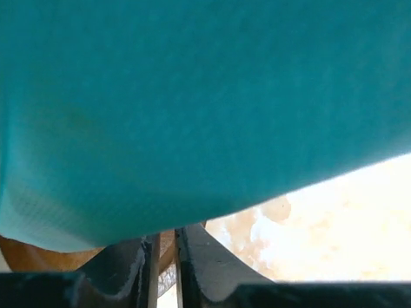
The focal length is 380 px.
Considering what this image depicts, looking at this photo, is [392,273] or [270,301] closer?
[270,301]

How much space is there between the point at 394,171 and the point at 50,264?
251mm

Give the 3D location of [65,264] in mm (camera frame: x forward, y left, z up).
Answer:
(174, 68, -54)

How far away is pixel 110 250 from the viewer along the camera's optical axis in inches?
3.68

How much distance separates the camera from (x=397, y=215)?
296 mm

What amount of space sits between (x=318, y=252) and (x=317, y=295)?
237 millimetres

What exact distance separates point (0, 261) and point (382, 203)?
0.256 metres

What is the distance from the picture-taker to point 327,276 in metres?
0.259

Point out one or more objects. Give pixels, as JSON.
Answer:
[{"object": "saucer", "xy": [44, 257]}]

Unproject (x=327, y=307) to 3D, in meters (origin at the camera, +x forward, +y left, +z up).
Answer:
(0.033, -0.010, -0.013)

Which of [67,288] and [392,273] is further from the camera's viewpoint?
[392,273]

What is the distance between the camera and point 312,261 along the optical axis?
9.97 inches

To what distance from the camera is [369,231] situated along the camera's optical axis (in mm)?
280

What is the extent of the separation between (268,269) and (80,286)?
0.217 metres

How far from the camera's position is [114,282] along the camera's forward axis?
0.230 feet

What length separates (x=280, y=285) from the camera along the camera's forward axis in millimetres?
34

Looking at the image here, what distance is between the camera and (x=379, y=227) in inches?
11.24
